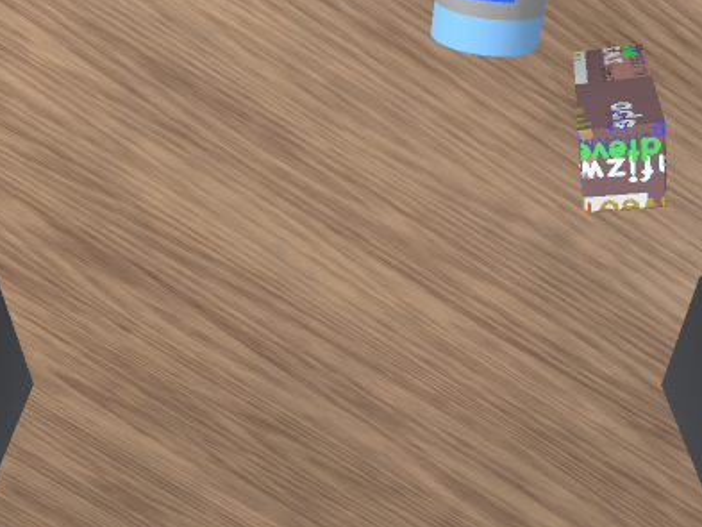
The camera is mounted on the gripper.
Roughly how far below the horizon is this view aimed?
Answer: 55 degrees
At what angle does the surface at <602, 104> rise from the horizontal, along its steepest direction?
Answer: 90 degrees
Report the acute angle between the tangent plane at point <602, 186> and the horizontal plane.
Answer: 0 degrees
